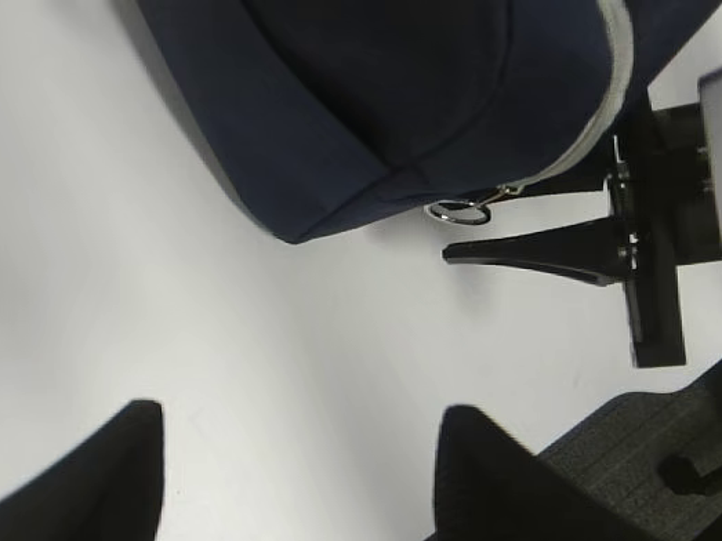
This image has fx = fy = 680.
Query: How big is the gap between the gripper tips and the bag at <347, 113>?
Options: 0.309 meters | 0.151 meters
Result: 0.151 meters
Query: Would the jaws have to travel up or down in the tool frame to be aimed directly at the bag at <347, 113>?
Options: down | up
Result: up
